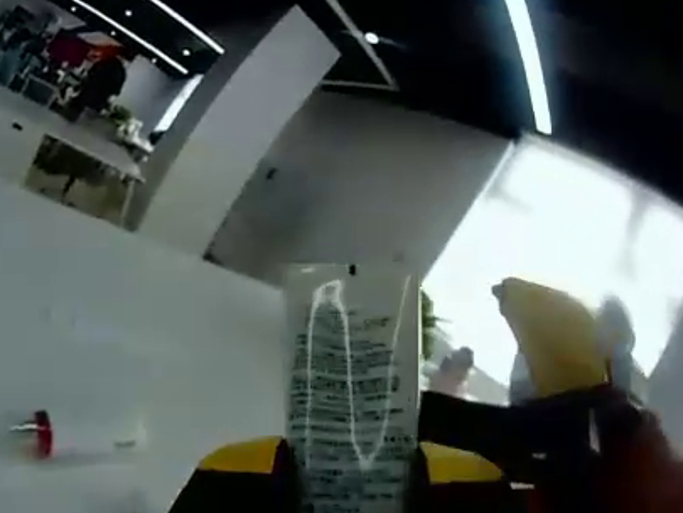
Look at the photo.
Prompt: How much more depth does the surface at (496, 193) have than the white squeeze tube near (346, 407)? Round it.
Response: 2.4 m

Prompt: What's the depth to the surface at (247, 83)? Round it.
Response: 2.4 m

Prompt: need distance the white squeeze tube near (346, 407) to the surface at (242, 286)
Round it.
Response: 1.2 m

